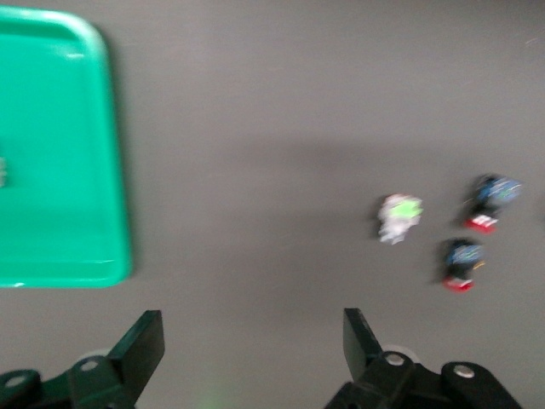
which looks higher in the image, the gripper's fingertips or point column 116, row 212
point column 116, row 212
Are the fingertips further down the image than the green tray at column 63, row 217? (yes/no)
yes
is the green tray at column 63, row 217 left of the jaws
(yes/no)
yes
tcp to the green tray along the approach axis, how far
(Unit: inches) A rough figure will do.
around 11 inches
